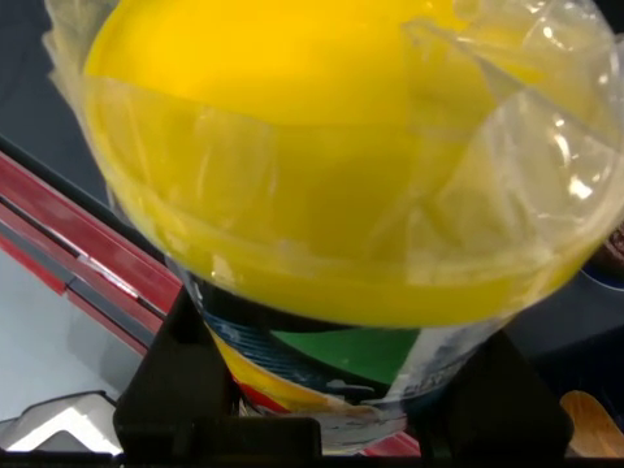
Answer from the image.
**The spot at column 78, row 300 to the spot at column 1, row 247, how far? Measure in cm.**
30.1

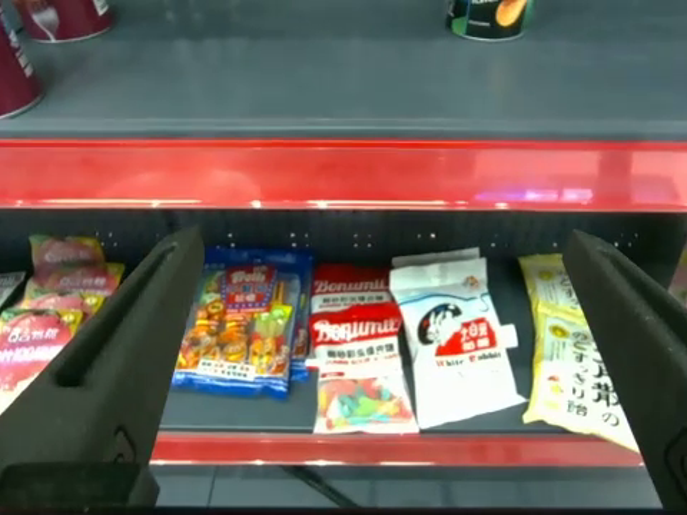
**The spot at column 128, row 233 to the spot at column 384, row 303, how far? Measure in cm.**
41.4

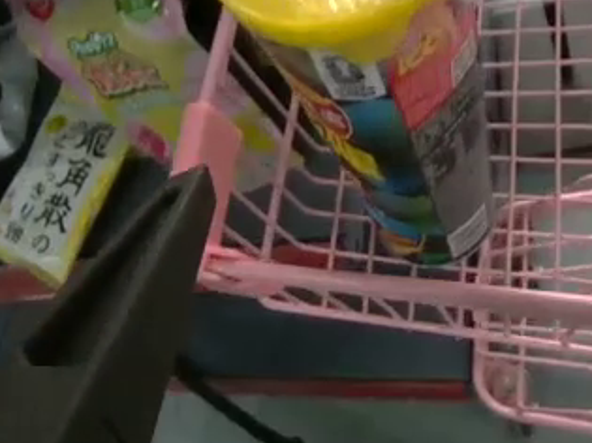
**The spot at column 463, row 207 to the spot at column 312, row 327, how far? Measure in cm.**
64.6

